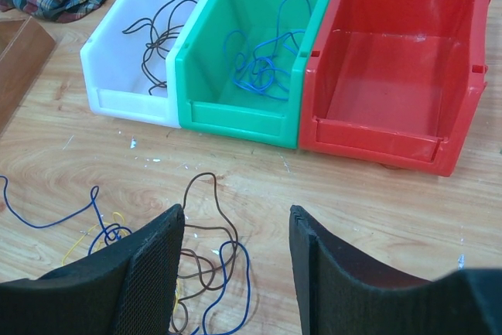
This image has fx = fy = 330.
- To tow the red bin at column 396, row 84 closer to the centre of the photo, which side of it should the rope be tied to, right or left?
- left
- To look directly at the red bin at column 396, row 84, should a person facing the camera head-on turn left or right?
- left
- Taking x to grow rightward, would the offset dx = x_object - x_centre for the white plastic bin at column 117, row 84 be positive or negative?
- negative
